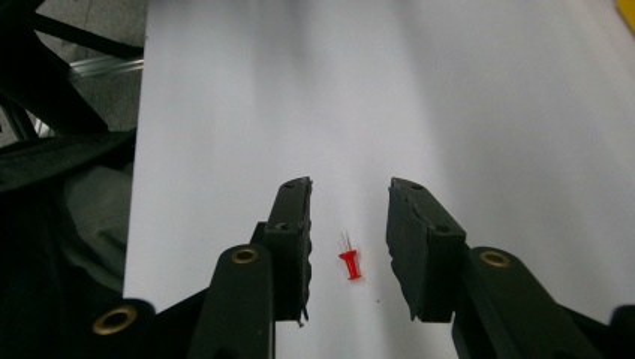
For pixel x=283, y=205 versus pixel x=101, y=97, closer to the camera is pixel x=283, y=205.
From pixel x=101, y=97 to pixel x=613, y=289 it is 54.9 inches.
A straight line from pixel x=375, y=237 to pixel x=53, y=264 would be 10.3 inches long.
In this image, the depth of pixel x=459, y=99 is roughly 7.3 inches.
